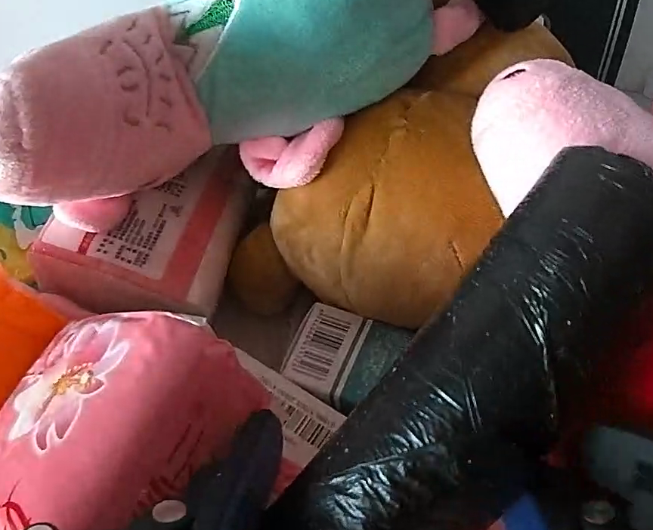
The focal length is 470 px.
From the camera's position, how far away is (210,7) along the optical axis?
129 millimetres

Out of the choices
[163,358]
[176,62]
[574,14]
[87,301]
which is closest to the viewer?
[163,358]

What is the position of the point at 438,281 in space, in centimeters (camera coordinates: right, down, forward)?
(3.7, 0.5, 15.3)

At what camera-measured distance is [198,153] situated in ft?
0.512

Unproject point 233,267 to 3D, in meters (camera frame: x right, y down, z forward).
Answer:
(-0.042, 0.001, 0.206)

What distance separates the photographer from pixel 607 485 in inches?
2.78

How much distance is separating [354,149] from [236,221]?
70mm

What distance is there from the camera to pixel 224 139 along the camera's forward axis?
0.160m

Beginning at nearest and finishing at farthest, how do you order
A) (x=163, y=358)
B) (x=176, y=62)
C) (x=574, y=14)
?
(x=163, y=358) < (x=176, y=62) < (x=574, y=14)

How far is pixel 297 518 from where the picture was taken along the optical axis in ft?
0.269

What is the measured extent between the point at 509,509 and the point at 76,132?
134 millimetres

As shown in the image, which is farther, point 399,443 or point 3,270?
point 3,270

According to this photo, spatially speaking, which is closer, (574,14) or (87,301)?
(87,301)

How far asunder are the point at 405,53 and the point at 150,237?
4.69 inches

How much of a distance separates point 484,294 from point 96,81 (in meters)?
0.109

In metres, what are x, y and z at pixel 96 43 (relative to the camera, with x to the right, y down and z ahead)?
(-0.065, -0.062, 0.108)

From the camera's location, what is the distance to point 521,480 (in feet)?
0.253

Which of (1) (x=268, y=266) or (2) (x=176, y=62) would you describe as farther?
(1) (x=268, y=266)

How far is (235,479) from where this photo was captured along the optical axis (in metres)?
0.085

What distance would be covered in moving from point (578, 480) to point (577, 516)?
0.011 meters

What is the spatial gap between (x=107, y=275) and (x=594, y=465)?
17.0 centimetres

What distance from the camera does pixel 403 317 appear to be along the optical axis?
0.165 metres

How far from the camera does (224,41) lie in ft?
0.424
